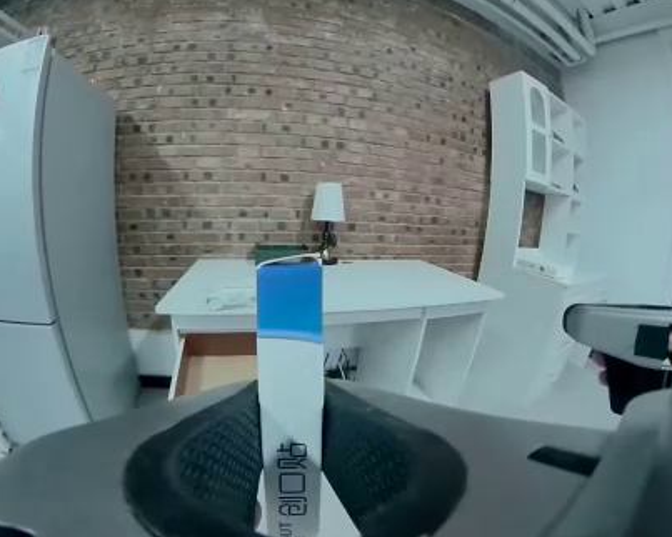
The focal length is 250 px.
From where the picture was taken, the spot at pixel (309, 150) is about 1.209 metres away.
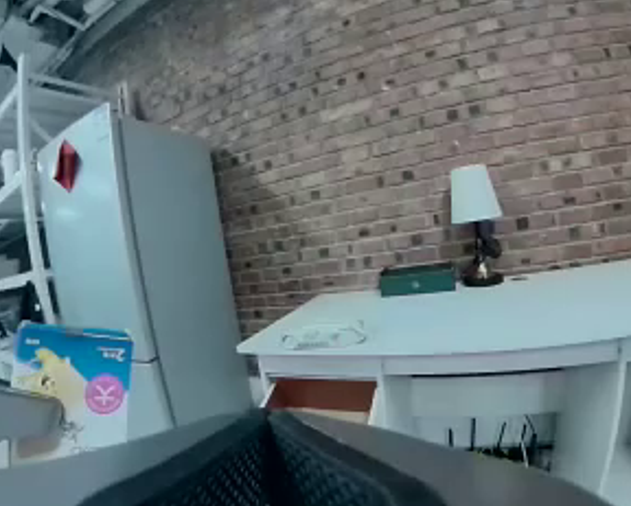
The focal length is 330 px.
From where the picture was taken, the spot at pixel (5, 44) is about 1.416 metres away.
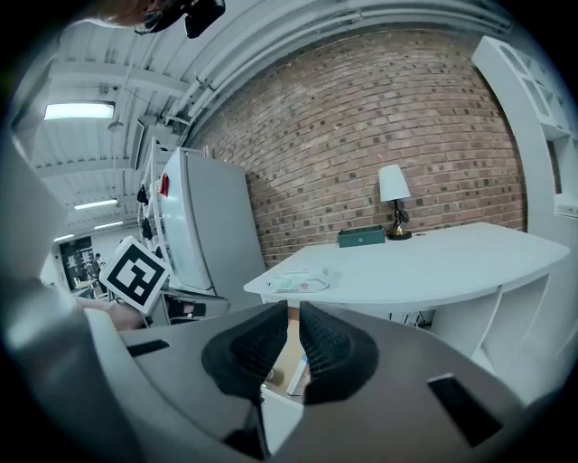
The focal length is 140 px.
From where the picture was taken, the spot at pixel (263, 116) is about 1.023 metres away.
